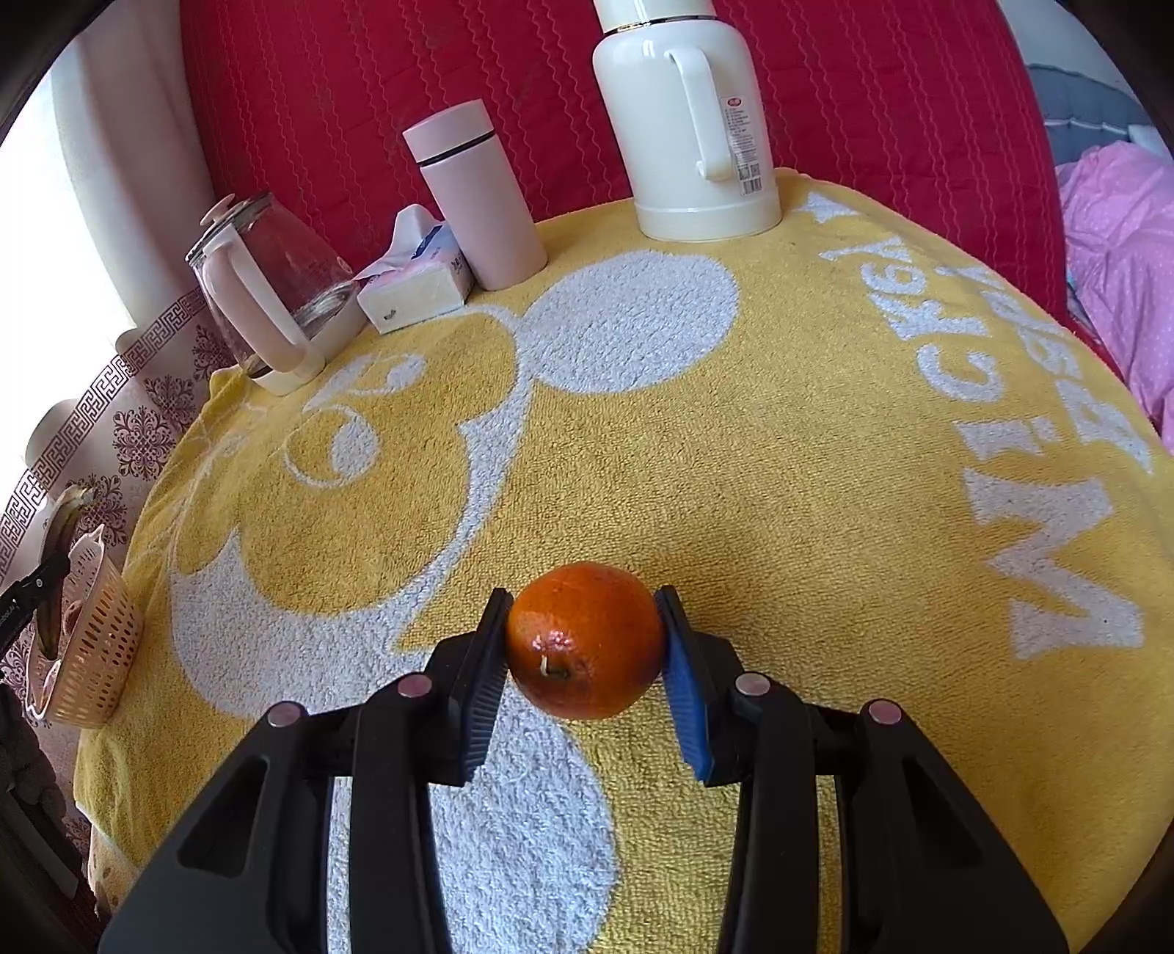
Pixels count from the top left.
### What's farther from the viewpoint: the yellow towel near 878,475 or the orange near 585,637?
yellow towel

